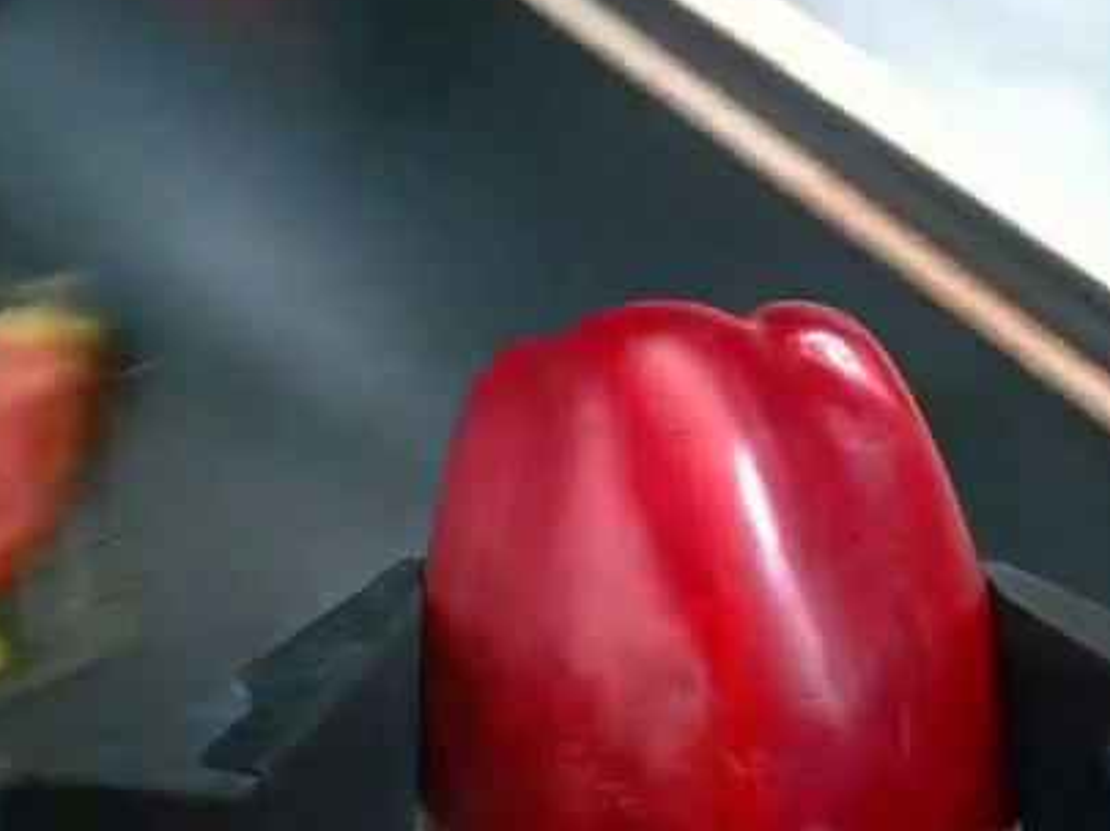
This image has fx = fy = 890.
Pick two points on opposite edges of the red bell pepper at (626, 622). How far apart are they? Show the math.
Actual size ≈ 5.6 cm
Endpoints: (428, 622), (988, 622)
Size in the image = 988 − 428 = 560 px
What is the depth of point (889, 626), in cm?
8.3
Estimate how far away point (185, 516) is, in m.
0.373
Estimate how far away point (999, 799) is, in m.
0.087
